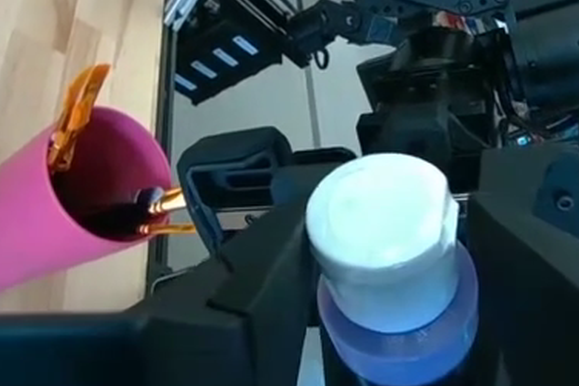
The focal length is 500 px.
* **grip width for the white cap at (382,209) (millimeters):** 26
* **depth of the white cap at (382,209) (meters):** 0.093
